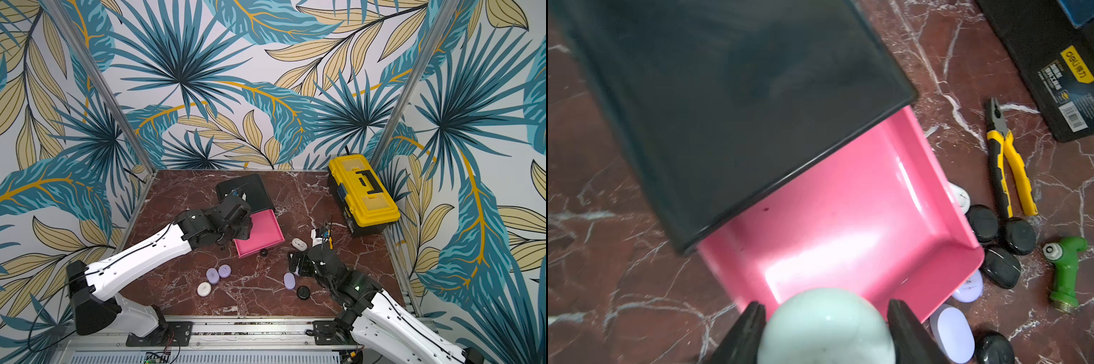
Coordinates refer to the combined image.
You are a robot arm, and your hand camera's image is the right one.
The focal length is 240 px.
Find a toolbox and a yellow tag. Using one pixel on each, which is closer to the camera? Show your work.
Toolbox: pixel (1021, 27), depth ≈ 38.3 cm
Yellow tag: pixel (1077, 69), depth ≈ 33.8 cm
Depths: 33.8 < 38.3
Closer to the camera: yellow tag
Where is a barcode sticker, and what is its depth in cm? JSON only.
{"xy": [1073, 116], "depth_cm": 36.2}
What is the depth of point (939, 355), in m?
0.066
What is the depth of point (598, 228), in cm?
28.2
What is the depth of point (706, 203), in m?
0.131
